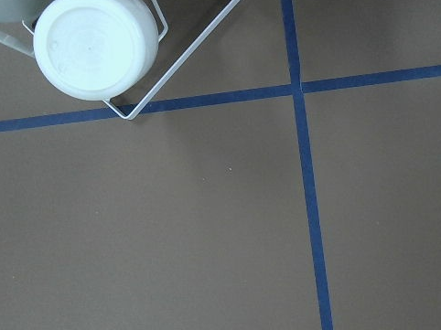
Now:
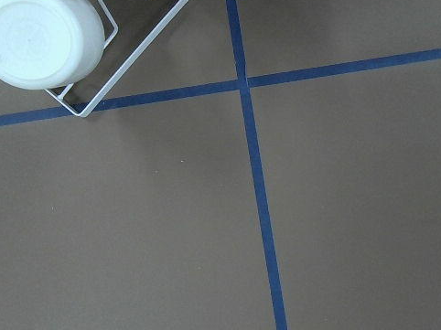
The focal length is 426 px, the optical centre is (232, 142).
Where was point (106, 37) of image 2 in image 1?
[158, 38]
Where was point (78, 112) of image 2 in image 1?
[125, 115]
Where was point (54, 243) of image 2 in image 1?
[97, 247]
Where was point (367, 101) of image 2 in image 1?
[430, 110]
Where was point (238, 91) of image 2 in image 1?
[291, 97]
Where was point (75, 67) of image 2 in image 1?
[135, 77]
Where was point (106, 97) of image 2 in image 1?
[153, 99]
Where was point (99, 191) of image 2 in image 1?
[144, 196]
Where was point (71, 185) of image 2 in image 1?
[116, 188]
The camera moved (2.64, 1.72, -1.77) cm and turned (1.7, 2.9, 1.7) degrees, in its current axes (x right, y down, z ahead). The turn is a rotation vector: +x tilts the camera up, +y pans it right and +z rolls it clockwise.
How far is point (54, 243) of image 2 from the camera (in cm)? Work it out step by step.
In image 1: (97, 247)
Lens distortion: small
Without the rotation = (97, 247) rotated by (-1.7, -2.9, -1.7) degrees = (75, 267)
Shift in y = 267 - 243 = 24 px
Pixels from centre = 267 - 142 = 125 px
Depth = (focal length * move down - pixels from centre * move ahead) / shift = (426 * 1.72 - 125 * (-1.77)) / 24 = (732.72 - (-221.25)) / 24 = 953.97 / 24 = 39.7 cm
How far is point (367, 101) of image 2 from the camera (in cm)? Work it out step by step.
In image 1: (430, 110)
Lens distortion: small
Without the rotation = (430, 110) rotated by (-1.7, -2.9, -1.7) degrees = (403, 118)
Shift in x = 403 - 367 = 36 px
Pixels from centre = 403 - 232 = 171 px
Depth = (focal length * move right - pixels from centre * move ahead) / shift = (426 * 2.64 - 171 * (-1.77)) / 36 = (1124.64 - (-302.67)) / 36 = 1427.31 / 36 = 39.6 cm
